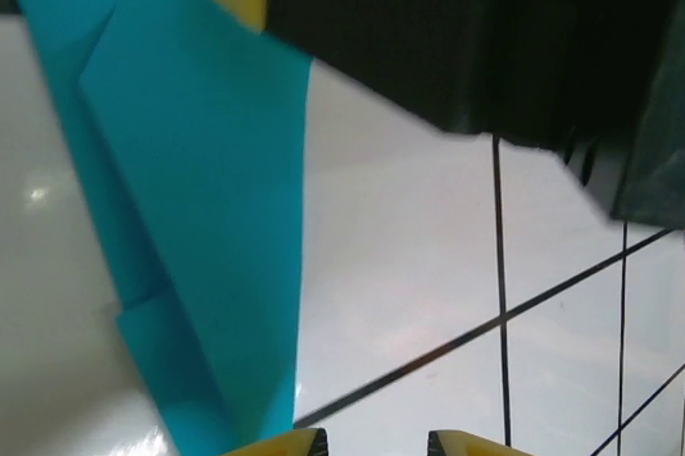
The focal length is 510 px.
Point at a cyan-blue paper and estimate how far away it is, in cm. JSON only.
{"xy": [181, 105], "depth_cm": 10.3}
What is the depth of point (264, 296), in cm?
12.1
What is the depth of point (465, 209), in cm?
16.7
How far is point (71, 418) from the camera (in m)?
0.099
